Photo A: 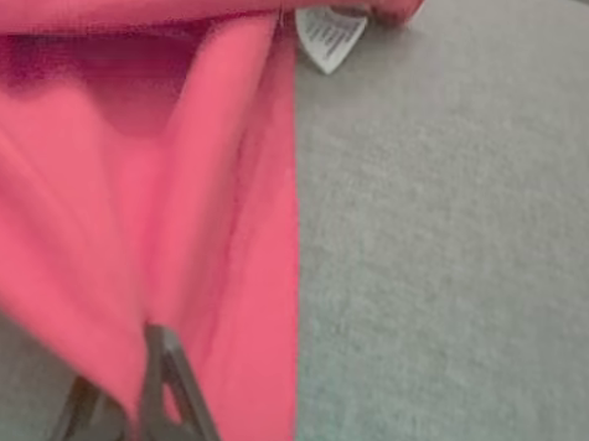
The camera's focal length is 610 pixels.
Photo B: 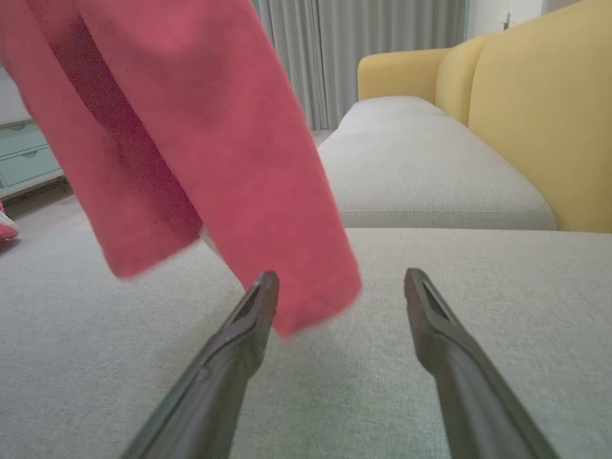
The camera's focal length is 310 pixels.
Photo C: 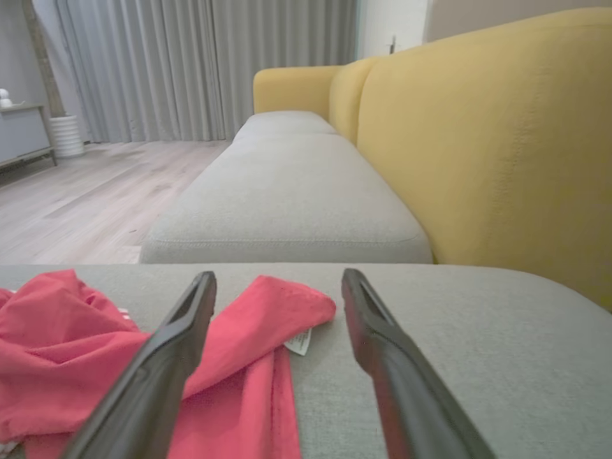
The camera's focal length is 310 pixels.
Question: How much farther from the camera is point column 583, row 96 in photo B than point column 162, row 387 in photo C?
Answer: 43.1 centimeters

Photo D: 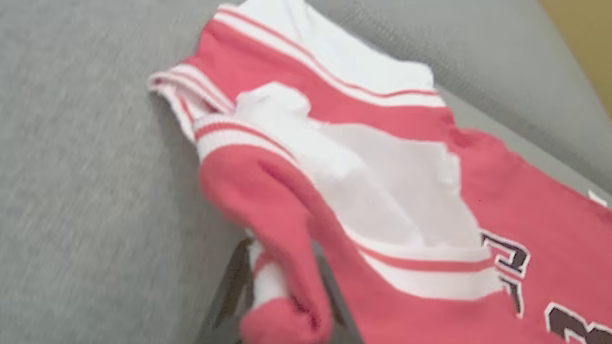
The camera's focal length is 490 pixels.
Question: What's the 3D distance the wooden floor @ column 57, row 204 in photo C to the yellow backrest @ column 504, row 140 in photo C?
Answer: 207.0 centimeters

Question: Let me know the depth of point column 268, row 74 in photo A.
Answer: 20.6 centimeters

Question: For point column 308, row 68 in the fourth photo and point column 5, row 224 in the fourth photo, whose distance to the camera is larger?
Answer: point column 308, row 68 in the fourth photo

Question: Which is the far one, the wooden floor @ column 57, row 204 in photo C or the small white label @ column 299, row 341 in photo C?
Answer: the wooden floor

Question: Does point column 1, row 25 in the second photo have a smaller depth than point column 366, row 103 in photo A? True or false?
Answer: true

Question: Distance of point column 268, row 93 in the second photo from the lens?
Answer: 15.1 centimeters

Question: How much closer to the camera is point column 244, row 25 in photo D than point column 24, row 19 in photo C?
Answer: 230.2 centimeters

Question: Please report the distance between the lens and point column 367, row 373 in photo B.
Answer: 18.9 centimeters

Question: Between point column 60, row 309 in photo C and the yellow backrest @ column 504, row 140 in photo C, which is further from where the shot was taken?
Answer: the yellow backrest @ column 504, row 140 in photo C

